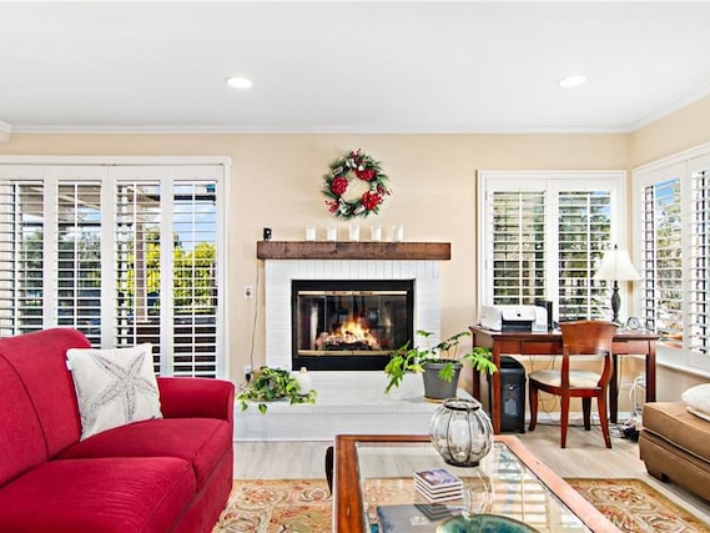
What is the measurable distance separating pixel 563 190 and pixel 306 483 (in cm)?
321

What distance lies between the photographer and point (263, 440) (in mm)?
3582

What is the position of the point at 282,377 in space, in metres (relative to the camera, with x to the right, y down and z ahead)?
(-0.58, 0.88, 3.78)

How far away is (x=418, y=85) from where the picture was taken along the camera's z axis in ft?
10.8

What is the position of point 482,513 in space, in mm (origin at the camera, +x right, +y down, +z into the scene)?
(420, 818, 1599)

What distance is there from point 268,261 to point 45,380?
2.18 metres

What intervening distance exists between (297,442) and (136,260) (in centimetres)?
207

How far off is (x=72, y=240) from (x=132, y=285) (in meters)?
0.65

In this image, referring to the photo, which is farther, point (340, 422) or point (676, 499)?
point (340, 422)

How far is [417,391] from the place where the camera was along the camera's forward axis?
4090 mm

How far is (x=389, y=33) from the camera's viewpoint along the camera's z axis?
255 centimetres

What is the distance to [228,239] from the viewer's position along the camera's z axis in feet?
13.6

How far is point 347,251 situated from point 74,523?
2941mm

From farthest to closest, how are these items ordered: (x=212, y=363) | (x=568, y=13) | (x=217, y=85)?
(x=212, y=363), (x=217, y=85), (x=568, y=13)

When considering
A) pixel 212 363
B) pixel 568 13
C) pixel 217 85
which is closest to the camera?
pixel 568 13

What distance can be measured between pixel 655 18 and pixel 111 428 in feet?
11.0

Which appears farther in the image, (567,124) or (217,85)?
(567,124)

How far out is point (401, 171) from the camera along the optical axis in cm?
425

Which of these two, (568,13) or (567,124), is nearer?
(568,13)

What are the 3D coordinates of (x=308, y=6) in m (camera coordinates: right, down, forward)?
(-0.22, -1.24, 2.28)

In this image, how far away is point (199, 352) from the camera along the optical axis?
13.4ft

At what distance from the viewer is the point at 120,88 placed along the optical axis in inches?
128

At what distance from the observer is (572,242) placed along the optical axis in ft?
13.9
